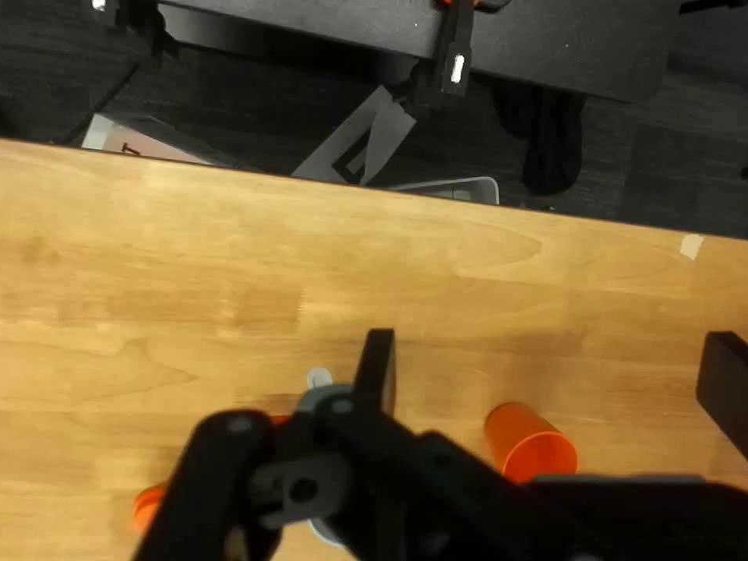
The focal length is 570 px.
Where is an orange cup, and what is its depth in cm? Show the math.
Position in the image: (547, 456)
Edges: (490, 447), (562, 434)
Apparent span = √((562 − 490)² + (447 − 434)²) = 73 px
Actual span ≈ 7.1 cm
Distance = focal length × actual span ÷ apparent span = 570 × 7.1 ÷ 73 = 55.4 cm
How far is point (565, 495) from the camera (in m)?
0.092
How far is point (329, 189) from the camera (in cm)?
50.3
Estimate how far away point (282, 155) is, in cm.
123.5
